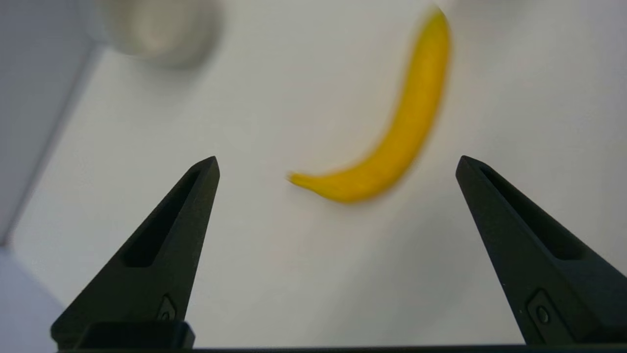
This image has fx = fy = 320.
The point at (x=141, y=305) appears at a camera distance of 6.6 centimeters.
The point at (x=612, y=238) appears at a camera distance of 25.8 centimeters.
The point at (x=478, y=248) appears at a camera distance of 28.6 centimeters.
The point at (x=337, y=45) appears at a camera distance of 31.6 centimeters.
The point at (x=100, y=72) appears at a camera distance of 39.7 centimeters.
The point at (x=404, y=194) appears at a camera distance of 30.2 centimeters.
